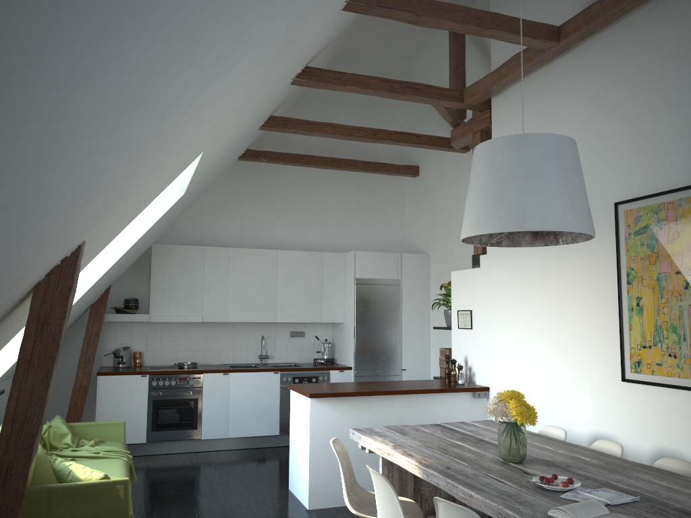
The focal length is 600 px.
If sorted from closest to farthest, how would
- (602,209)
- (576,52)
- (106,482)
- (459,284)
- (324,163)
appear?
(106,482)
(602,209)
(576,52)
(459,284)
(324,163)

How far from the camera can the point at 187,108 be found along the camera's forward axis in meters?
2.28

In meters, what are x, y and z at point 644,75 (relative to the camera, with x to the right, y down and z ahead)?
(1.93, -1.18, 3.85)

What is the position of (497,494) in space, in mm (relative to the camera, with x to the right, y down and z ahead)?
(648, 1002, 2549)

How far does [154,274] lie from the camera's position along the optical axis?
697 cm

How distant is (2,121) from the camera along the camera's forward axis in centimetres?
102

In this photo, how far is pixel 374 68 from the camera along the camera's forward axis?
7808mm

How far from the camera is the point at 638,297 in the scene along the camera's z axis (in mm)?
3792

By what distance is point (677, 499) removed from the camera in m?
2.50

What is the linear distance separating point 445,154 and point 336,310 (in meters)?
2.44

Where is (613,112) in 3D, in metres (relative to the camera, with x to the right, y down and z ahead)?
(1.83, -1.01, 4.10)

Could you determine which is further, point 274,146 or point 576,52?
point 274,146

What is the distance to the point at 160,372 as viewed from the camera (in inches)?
261

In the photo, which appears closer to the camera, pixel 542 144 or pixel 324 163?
pixel 542 144

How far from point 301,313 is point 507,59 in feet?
12.7

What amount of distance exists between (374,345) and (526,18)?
13.5 feet

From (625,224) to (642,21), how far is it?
132cm

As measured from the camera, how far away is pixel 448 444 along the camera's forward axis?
11.7 ft

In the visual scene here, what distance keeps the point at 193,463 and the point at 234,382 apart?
101cm

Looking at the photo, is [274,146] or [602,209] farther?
[274,146]

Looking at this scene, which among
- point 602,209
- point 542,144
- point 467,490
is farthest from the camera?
point 602,209

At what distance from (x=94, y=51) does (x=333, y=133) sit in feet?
17.9

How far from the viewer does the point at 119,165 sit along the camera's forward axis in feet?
6.81
